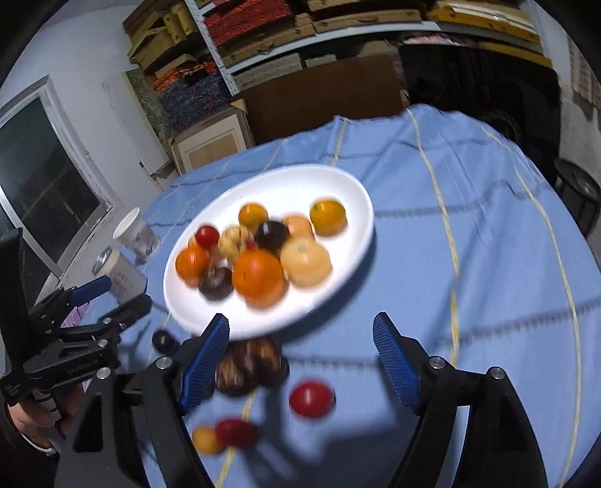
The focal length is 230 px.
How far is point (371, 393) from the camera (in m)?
0.138
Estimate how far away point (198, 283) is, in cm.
24.7
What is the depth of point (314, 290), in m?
0.200
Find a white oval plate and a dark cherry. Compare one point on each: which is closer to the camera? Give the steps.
White oval plate: at (286, 190), depth ≈ 32.3 cm
Dark cherry: at (272, 234), depth ≈ 20.1 cm
Comparison: 20.1 < 32.3
Closer: dark cherry
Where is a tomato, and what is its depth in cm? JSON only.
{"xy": [311, 399], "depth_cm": 12.7}
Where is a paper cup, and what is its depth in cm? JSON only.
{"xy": [132, 231], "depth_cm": 31.8}
